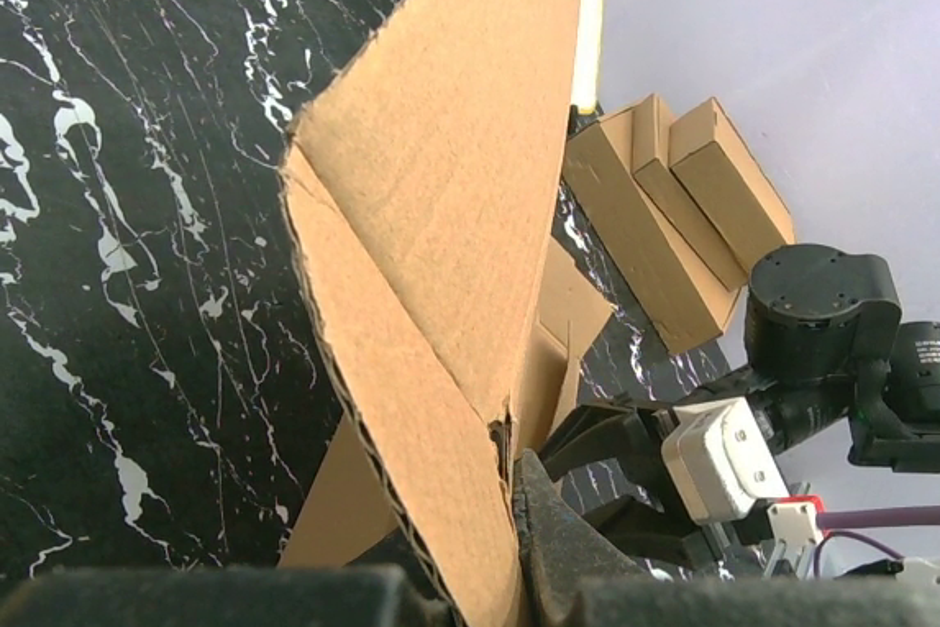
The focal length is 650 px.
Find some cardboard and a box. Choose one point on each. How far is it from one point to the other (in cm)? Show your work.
Cardboard: pixel (650, 163), depth ≈ 64.4 cm
Box: pixel (686, 302), depth ≈ 68.8 cm
Difference across the image ≈ 14.3 cm
Depth difference = 68.8 − 64.4 = 4.4 cm
Distance = √(difference across the image² + depth difference²) = √(14.3² + 4.4²) = 15.0 cm
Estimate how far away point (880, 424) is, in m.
0.35
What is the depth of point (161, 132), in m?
0.34
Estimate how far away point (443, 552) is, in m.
0.07
